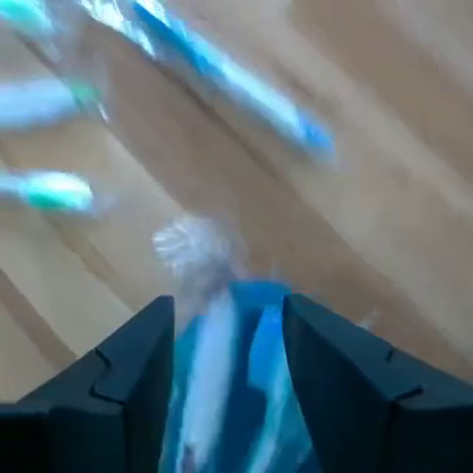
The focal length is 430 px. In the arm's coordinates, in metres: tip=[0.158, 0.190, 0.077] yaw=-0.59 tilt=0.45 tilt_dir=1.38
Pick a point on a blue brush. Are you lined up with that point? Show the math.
Blue brush: pixel (229, 344)
Spot straight below the gripper: (254, 284)
Gap right in the picture ~ -0.011 m
Gap up in the picture ~ -0.027 m
Picture right, in the arm's axes = (cos(yaw), sin(yaw)) = (cos(-0.59), sin(-0.59)) = (0.831, -0.556)
Picture up, in the arm's axes = (-sin(yaw), cos(yaw)) = (0.556, 0.831)
Move = gap right * picture right + gap up * picture up = -0.011 * (0.831, -0.556) + (-0.027) * (0.556, 0.831) = (-0.024, -0.016) m
New position = tip + move = (0.158, 0.190) + (-0.024, -0.016) = (0.134, 0.174) m
Length of the move = sqrt((-0.024)**2 + (-0.016)**2) = 0.029 m
Lined up (within 0.02 m)? 0.029 >= 0.02, so no
